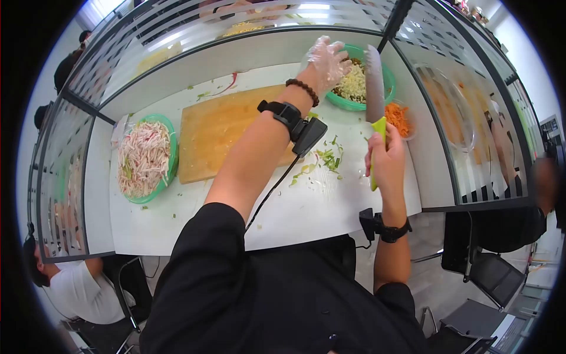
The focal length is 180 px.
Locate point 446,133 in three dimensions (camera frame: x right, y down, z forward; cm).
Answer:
(34.2, -12.1, 28.2)

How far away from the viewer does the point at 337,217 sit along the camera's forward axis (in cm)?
40.8

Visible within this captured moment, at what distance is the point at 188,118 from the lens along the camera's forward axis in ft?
1.346

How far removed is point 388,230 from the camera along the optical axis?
29.6 cm

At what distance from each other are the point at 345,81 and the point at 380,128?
201 mm

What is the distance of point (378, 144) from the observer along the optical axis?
27.3 cm

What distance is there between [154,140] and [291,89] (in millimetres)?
315

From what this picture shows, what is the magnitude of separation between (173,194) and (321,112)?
0.439m

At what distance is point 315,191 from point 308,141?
0.483 ft

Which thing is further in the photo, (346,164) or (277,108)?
(346,164)

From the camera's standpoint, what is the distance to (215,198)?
0.227 metres

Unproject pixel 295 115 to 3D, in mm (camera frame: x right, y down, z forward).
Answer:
(4, -113, 271)

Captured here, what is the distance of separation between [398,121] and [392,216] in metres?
0.243

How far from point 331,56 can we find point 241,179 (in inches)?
12.06

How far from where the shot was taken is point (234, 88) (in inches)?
17.50

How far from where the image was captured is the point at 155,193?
33.4 centimetres

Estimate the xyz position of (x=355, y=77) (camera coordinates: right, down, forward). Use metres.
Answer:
(0.165, -0.288, 0.392)

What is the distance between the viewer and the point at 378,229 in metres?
0.321

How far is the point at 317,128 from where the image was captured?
0.937 ft
